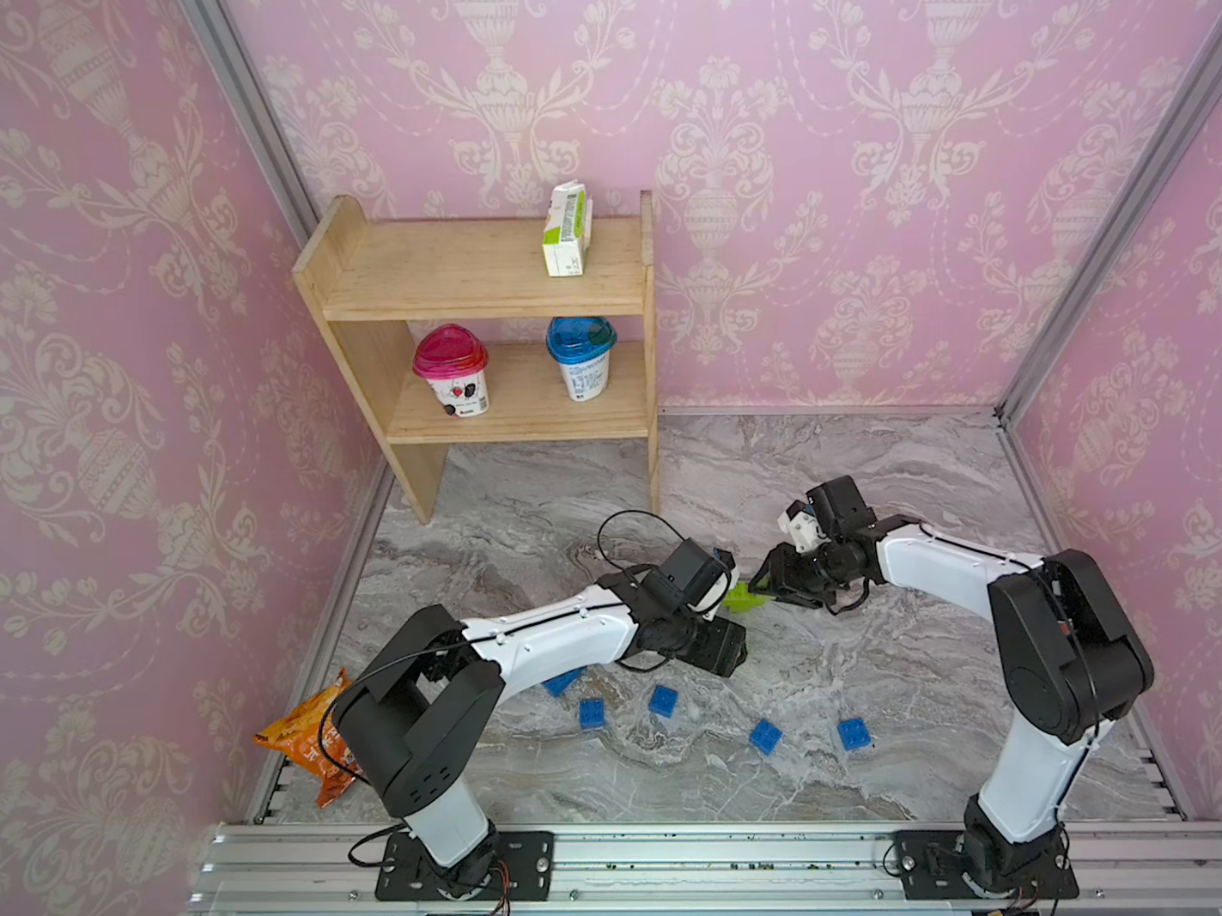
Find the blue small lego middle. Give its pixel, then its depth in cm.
(664, 700), 86.3 cm
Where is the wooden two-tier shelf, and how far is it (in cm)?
(349, 259), 80.1 cm
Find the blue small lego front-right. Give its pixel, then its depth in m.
(855, 735), 0.835 m
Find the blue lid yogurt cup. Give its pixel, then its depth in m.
(584, 344), 0.878 m
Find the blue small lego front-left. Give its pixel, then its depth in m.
(591, 712), 0.855 m
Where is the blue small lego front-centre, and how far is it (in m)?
(765, 735), 0.834 m
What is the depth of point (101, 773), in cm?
62.7
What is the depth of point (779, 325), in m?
1.109
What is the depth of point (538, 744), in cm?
84.5
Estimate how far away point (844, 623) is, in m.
0.956
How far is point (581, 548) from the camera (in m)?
1.040
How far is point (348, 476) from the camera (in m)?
1.105
